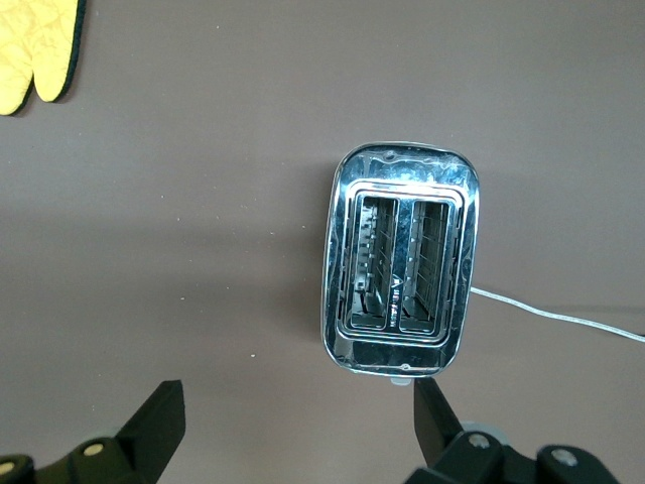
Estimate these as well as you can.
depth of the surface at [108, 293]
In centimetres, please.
60.5

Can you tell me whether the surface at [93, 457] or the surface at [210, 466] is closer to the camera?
surface at [93, 457]

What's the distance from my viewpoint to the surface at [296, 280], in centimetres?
59.0

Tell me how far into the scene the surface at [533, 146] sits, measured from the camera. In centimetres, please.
55.1

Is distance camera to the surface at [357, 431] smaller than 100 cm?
Yes.

